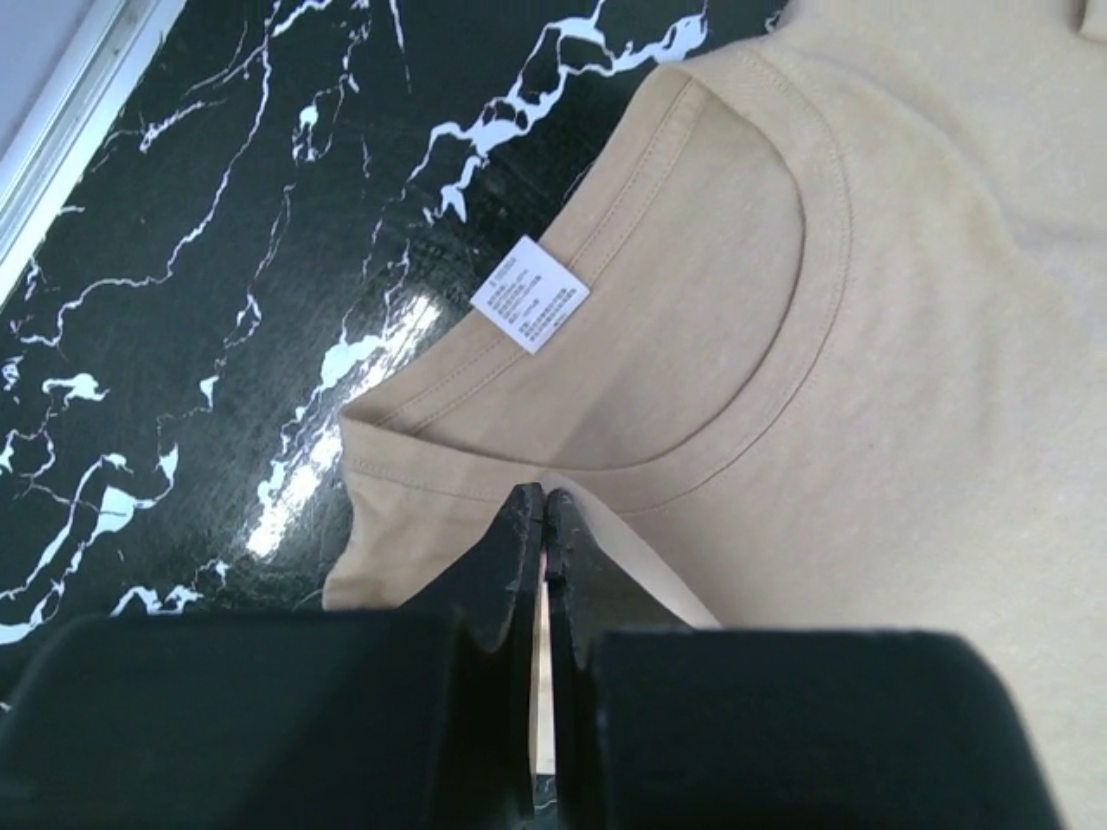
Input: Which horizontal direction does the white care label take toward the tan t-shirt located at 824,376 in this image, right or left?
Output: right
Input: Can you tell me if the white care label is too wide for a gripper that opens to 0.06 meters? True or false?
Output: false
